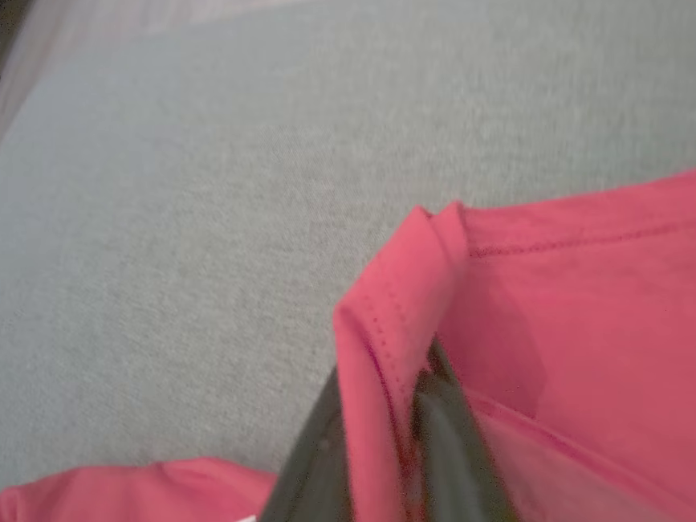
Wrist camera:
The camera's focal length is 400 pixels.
1. Is pixel (203, 140) less than 40 cm away from where the picture was taken?
yes
2. Of pixel (669, 152) and pixel (168, 468), is the latter farther from the camera?
yes
3. Depth check: is pixel (103, 112) in front of pixel (35, 437) from the camera's point of view?
no
4. Say the depth of pixel (330, 196).
18.0 cm
5. How much distance separates the camera from pixel (405, 118)?
17.6 cm
6. How far apart, point to point, are pixel (35, 437) and pixel (103, 112)?
22.9 cm
